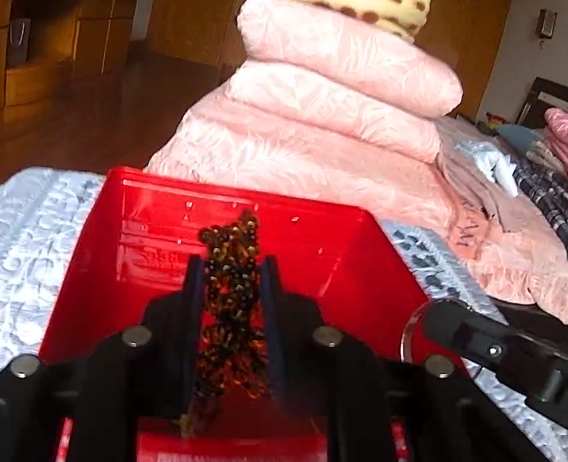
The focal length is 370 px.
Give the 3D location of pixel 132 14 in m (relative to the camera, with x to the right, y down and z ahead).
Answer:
(-1.135, -1.648, 2.292)

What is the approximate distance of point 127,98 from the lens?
6.951 ft

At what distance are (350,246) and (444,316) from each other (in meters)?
0.236

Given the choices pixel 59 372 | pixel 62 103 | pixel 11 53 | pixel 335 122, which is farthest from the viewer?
pixel 62 103

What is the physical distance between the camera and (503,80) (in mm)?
2803

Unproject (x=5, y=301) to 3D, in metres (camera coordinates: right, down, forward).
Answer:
(-0.198, 0.060, 0.210)

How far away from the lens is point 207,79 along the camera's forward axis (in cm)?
312.0

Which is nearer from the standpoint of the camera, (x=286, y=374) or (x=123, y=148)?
(x=286, y=374)

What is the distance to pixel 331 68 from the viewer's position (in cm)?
88.5

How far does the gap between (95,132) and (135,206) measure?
1597 millimetres

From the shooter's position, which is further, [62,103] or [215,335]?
[62,103]

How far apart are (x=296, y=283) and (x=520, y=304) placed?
0.899 metres

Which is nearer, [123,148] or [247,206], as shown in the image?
[247,206]

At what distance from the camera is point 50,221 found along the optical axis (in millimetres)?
294

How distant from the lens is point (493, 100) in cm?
295.8

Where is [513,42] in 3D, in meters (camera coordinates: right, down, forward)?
(2.247, -1.631, 2.648)

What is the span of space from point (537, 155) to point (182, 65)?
10.916 ft

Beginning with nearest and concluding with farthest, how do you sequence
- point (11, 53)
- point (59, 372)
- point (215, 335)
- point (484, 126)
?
point (59, 372), point (215, 335), point (11, 53), point (484, 126)

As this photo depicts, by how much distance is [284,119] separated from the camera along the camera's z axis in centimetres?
94.3

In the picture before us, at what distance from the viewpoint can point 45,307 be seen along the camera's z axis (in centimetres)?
22.3

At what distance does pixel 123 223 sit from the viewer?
12.31 inches

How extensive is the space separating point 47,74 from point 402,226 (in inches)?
77.29

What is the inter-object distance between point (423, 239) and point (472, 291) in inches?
4.38
